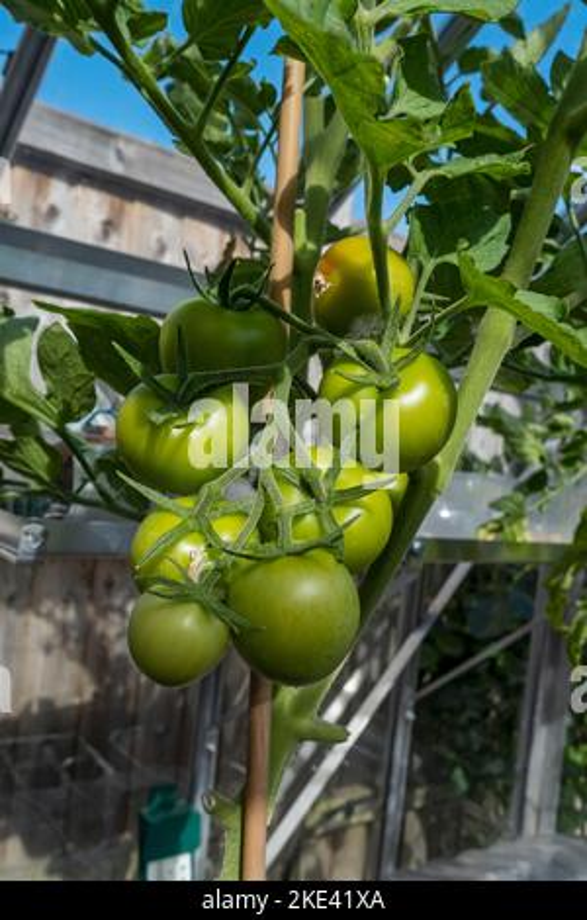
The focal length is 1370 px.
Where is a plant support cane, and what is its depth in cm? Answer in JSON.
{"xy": [282, 294], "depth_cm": 69.4}
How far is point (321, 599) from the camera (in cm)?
60.8
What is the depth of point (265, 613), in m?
0.608
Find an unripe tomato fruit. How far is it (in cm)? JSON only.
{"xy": [413, 404], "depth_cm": 64.7}
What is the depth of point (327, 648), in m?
0.617
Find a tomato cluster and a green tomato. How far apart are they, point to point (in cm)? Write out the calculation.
Tomato cluster: at (298, 507), depth ≈ 61.6 cm
Green tomato: at (296, 615), depth ≈ 60.4 cm
Gap in the image plane ≈ 4.7 cm
Depth gap = 61.6 - 60.4 = 1.2 cm
Total distance = sqrt(gap in the image plane^2 + depth gap^2) = sqrt(4.7^2 + 1.2^2) = 4.9 cm
